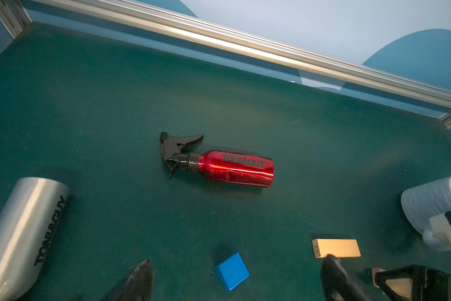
Question: After mirroring the image horizontally, which of the two has the smaller x coordinate, the bottle @ <236, 168> or the can @ <20, 234>?
Answer: the bottle

Question: Relative to the can @ <20, 234>, is steering to the right a move toward or away from it?
Answer: away from

